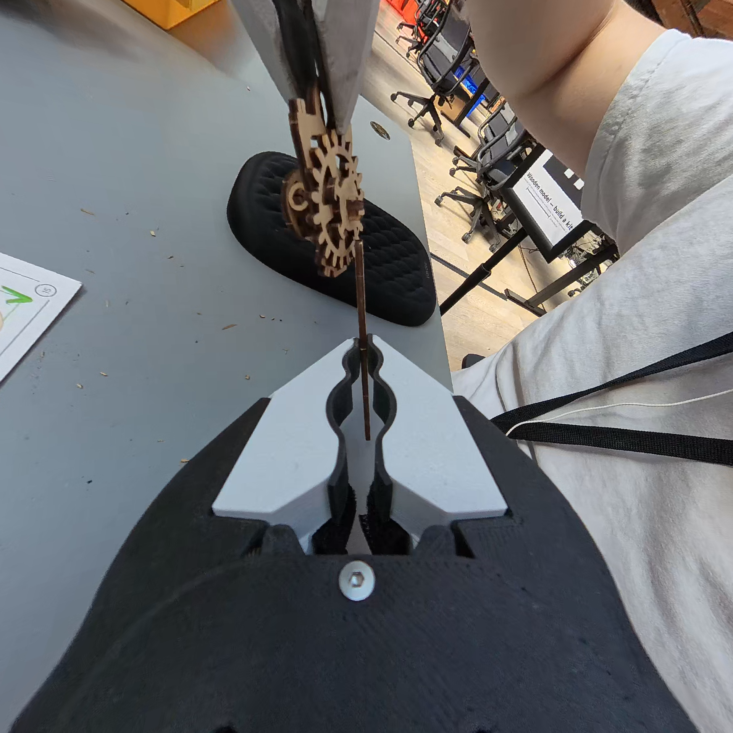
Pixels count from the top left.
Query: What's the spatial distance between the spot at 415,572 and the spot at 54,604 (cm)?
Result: ~12.1 cm.
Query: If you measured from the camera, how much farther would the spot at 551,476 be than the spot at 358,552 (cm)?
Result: ~8.9 cm.
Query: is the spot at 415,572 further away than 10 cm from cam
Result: No.
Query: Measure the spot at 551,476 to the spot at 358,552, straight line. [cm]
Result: ~17.5 cm.
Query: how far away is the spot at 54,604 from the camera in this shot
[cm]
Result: ~9.6 cm.
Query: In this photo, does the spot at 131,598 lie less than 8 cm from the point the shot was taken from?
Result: Yes.
